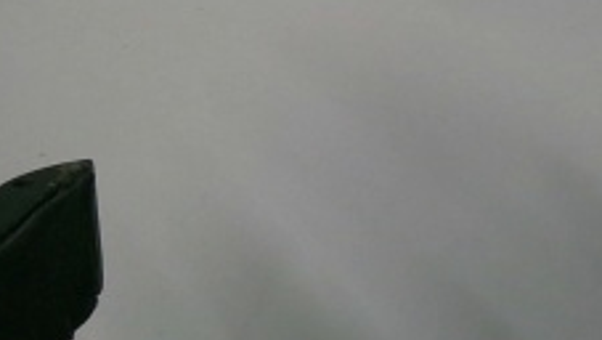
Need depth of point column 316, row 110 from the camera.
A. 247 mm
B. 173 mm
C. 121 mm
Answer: B.
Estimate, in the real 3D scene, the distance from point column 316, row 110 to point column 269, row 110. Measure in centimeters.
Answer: 1.5 cm
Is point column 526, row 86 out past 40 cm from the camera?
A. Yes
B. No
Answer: B.
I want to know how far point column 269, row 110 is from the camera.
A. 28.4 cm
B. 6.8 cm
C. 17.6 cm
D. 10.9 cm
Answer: C.
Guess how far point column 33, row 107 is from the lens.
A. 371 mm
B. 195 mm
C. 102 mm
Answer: B.
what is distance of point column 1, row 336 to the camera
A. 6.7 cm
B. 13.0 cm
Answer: A.
